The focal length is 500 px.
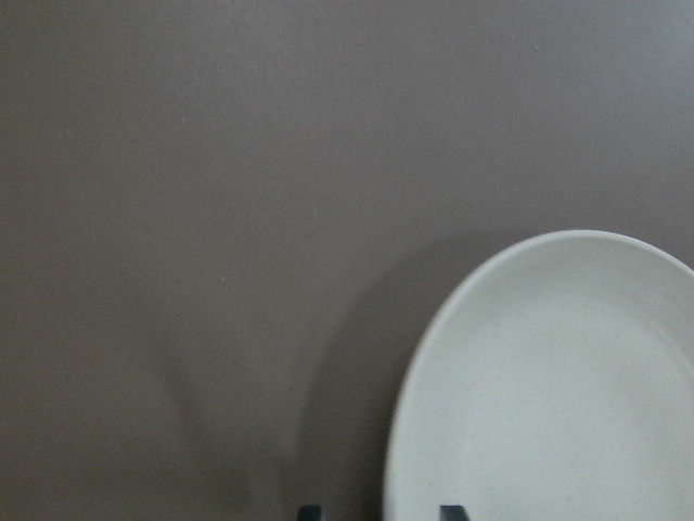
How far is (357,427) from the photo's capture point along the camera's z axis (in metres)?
0.179

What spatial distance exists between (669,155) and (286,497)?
0.827ft

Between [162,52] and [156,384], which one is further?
[162,52]

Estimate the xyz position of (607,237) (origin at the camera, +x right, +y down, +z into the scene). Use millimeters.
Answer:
(99, -10, 192)

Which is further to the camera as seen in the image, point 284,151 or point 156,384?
point 284,151

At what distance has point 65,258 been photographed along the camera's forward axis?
16.0 cm

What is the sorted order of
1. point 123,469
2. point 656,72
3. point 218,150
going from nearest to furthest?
point 123,469 → point 218,150 → point 656,72

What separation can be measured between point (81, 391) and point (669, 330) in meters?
0.228

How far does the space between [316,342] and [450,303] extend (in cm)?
5.0

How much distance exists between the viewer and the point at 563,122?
0.244 m

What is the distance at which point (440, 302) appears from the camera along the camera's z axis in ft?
0.663

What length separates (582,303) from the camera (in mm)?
205

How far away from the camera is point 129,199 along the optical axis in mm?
170

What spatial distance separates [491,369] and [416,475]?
0.049m

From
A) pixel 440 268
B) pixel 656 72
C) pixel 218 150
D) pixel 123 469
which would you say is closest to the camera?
pixel 123 469

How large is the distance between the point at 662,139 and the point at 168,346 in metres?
0.263

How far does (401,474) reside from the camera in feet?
0.524

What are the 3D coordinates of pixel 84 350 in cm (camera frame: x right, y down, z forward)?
(-8.2, 2.7, 15.7)

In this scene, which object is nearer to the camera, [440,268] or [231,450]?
[231,450]

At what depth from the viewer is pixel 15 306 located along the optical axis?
0.153m

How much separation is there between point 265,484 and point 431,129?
0.153 metres

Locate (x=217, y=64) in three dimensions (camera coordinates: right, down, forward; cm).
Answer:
(-4.9, -7.5, 19.0)

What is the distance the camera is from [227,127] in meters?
0.186
